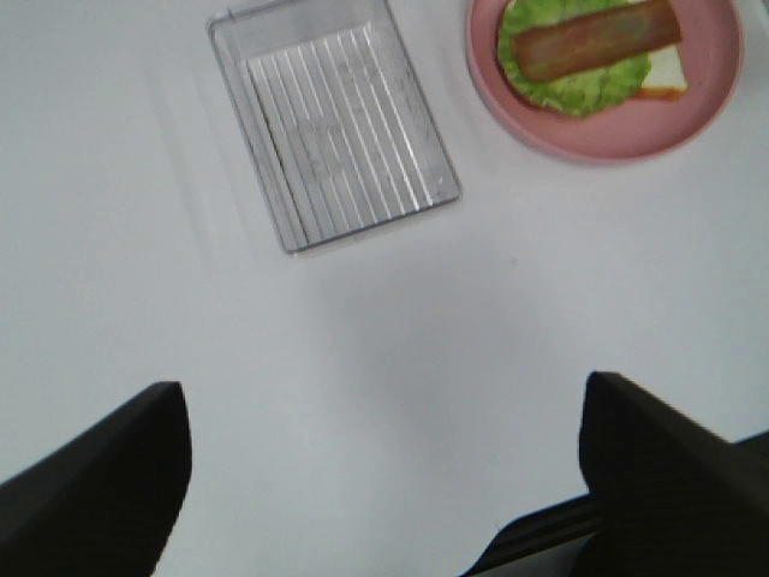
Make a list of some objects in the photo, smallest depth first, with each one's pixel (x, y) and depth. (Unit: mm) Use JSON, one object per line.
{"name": "green lettuce", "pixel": [585, 93], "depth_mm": 447}
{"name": "brown sausage", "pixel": [600, 39], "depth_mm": 450}
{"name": "bread slice", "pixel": [666, 79], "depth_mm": 453}
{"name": "pink plate", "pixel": [711, 48], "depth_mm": 468}

